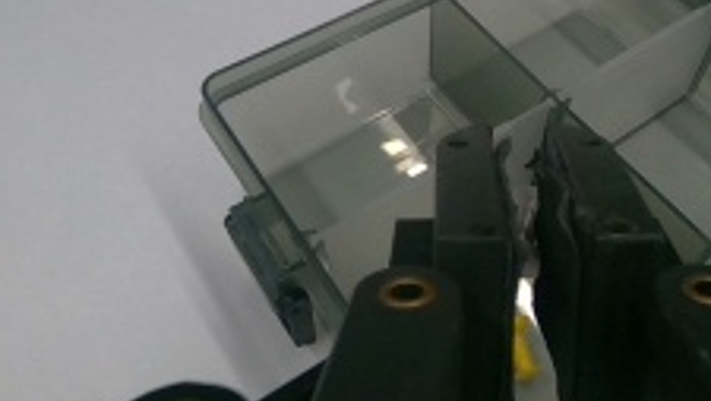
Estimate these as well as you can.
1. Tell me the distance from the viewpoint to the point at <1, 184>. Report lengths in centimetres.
20.1 centimetres
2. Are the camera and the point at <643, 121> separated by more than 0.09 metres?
Yes
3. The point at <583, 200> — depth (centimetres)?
7.6 centimetres
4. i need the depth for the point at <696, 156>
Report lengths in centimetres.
18.5 centimetres
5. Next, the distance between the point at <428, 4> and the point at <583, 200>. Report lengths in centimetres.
11.3 centimetres
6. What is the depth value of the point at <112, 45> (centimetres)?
22.6 centimetres
